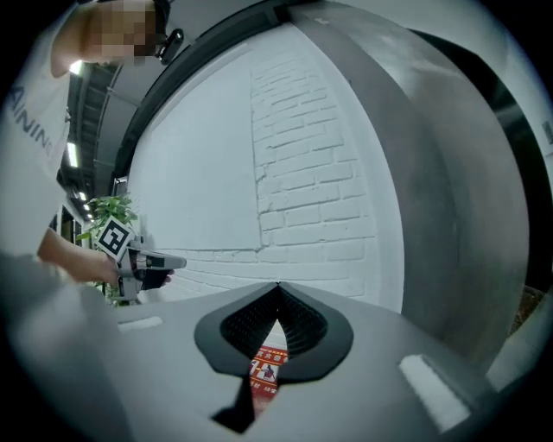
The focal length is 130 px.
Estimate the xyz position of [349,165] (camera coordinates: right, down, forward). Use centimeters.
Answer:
(22.7, -17.0, 36.6)

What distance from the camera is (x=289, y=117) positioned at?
44.6cm

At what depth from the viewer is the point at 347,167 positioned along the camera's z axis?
1.207 feet

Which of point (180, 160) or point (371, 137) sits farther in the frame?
point (180, 160)

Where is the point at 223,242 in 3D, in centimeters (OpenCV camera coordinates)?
(-23.6, 10.2, 54.1)

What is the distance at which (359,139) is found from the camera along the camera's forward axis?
1.147 feet

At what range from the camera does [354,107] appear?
34.5cm

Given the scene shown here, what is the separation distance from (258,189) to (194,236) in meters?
0.440

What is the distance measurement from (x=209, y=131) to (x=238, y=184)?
17.04 inches

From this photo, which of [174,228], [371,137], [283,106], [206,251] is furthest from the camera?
[174,228]

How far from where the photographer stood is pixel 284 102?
455mm

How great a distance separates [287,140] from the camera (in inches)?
17.58

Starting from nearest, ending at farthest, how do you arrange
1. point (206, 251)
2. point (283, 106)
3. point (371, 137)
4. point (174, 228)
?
point (371, 137)
point (283, 106)
point (206, 251)
point (174, 228)

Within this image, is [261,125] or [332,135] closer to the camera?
[332,135]

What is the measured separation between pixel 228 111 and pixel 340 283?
3.100ft

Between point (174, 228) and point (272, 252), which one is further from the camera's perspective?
point (174, 228)

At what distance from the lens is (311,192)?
411mm

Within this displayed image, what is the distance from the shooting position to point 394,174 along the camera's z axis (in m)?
0.272

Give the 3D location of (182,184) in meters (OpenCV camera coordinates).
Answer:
(-0.580, -0.212, 0.683)

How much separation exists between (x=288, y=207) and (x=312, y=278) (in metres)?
0.249

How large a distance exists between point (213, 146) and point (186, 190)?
30.1 cm

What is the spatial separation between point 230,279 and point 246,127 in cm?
69.0

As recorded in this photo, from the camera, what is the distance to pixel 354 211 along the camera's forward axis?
358 mm
